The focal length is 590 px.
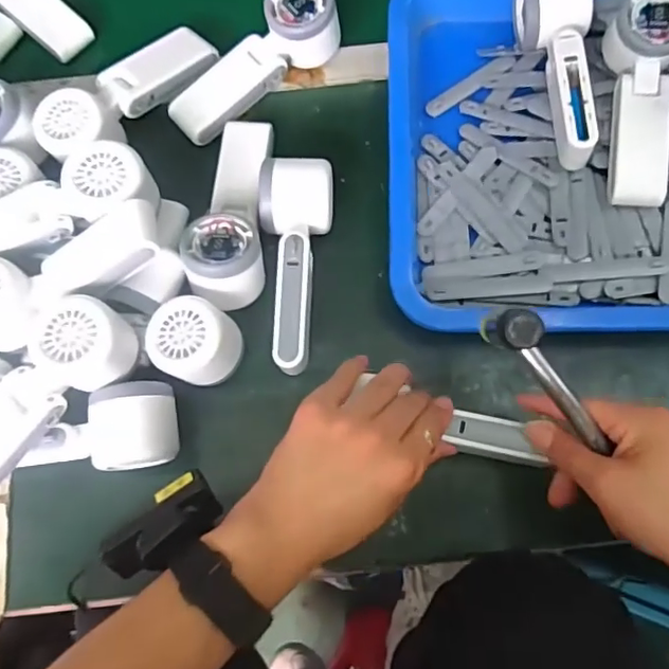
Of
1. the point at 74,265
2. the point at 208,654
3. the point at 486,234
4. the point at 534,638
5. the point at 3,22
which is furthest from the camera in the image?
the point at 3,22

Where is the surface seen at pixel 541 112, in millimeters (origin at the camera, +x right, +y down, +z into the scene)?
(177, -189, 499)

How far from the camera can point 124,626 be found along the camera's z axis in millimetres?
306

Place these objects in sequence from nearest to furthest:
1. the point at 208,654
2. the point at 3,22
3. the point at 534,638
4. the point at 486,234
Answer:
the point at 208,654
the point at 534,638
the point at 486,234
the point at 3,22

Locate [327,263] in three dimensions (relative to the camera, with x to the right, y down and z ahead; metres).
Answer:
(-0.005, -0.059, 0.481)

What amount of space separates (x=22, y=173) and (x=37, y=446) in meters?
0.215

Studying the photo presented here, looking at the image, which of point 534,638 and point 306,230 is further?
point 306,230

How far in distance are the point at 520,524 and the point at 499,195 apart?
0.260m

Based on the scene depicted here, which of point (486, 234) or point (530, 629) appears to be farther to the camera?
point (486, 234)

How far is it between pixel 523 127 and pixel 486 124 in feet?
0.102

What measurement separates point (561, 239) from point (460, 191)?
90 millimetres

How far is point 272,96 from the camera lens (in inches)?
20.75

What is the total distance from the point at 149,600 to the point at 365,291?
0.271 meters

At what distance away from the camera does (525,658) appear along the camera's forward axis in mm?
368

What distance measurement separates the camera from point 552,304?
45.3 centimetres

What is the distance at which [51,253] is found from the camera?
0.442m

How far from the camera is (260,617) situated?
1.088 feet

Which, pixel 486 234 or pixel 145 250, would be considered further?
pixel 486 234

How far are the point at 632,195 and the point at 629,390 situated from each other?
15.2 cm

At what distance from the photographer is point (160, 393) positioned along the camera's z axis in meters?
0.432

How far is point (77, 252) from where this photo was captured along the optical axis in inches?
16.92

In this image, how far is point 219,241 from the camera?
1.433 ft

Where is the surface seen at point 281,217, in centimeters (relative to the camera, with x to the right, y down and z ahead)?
(-4.1, -9.0, 45.2)
